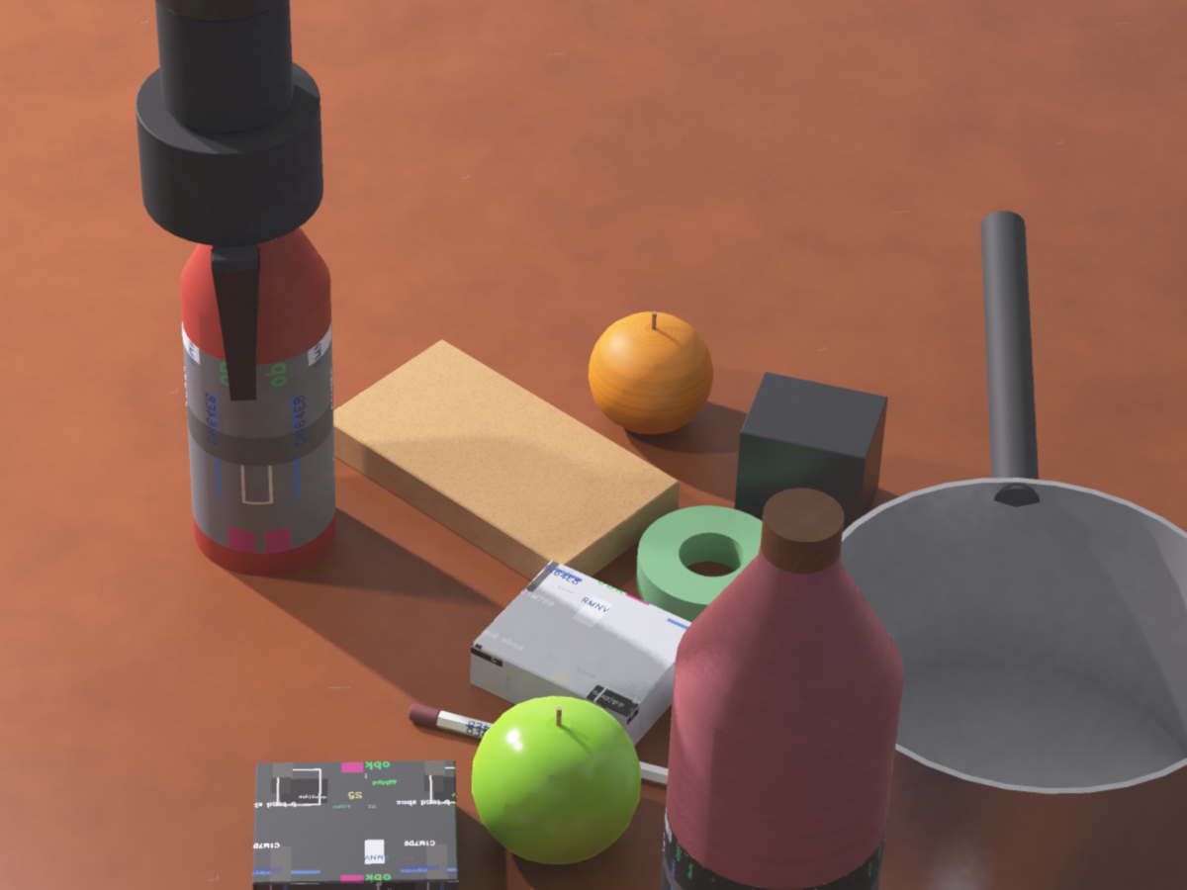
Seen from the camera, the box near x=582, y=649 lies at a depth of 1.68 m.
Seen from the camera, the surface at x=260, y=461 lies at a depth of 1.70 m.
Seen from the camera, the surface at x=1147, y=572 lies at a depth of 1.64 m.
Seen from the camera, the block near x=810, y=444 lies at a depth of 1.74 m.
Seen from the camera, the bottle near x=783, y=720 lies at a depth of 1.34 m.
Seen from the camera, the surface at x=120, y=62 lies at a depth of 2.07 m.
